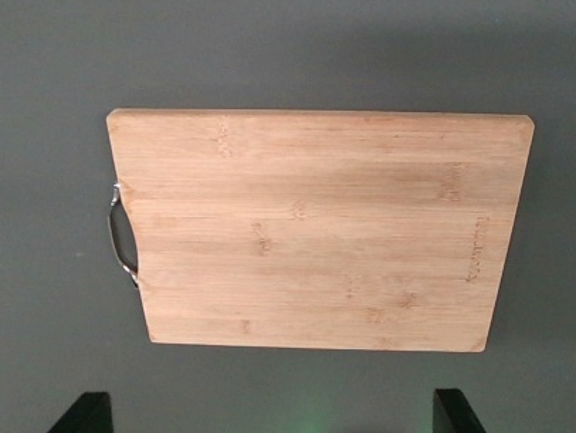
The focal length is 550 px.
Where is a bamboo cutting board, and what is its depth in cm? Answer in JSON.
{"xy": [291, 229], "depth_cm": 47.2}
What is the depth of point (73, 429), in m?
0.128
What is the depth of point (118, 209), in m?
0.481
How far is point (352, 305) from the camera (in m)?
0.512
